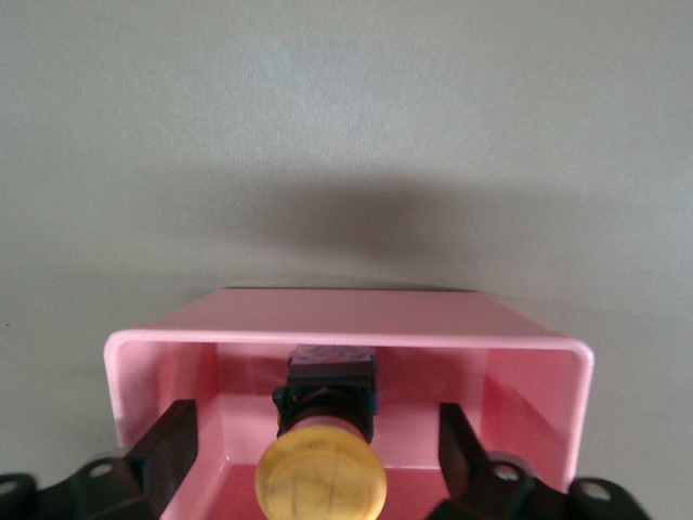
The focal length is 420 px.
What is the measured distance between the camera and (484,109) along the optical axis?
0.17m

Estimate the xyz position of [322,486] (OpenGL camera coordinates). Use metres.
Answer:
(-0.007, -0.062, -0.114)

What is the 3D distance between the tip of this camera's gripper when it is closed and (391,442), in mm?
58

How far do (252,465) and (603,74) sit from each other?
0.23 metres

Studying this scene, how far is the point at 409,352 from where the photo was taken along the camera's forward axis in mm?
193

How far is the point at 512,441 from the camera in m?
0.17

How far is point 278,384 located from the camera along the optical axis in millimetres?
196

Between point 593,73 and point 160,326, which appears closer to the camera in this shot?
point 160,326

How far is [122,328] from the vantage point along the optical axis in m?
0.20

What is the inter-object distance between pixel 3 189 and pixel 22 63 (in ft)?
0.18

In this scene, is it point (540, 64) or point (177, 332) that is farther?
point (540, 64)

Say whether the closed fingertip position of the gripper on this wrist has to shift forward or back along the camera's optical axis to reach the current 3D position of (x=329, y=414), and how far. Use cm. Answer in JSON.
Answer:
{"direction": "back", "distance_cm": 3.3}

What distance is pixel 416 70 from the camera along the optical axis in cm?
16.9

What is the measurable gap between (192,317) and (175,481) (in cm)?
5.1

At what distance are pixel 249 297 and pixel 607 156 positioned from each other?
0.528ft

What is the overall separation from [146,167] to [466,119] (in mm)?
137

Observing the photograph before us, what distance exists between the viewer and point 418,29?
166 millimetres

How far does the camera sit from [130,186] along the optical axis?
181 mm

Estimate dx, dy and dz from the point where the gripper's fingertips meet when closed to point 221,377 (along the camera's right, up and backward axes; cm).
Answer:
(-4.9, 0.5, -3.3)

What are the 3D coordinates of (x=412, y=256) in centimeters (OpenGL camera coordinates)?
(2.8, 0.2, -18.6)

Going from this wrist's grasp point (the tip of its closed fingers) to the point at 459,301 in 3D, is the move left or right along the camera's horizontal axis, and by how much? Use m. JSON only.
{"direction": "right", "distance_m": 0.056}

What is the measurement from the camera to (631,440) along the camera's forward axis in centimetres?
20.3

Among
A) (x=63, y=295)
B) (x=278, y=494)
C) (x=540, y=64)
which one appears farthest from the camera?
(x=63, y=295)

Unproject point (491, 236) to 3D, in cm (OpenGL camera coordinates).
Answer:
(6.2, 1.1, -18.3)

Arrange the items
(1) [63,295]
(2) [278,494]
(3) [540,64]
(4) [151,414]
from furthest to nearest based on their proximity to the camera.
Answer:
(1) [63,295] → (3) [540,64] → (4) [151,414] → (2) [278,494]

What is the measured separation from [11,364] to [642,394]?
0.996ft

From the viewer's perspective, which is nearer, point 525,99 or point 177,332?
point 177,332
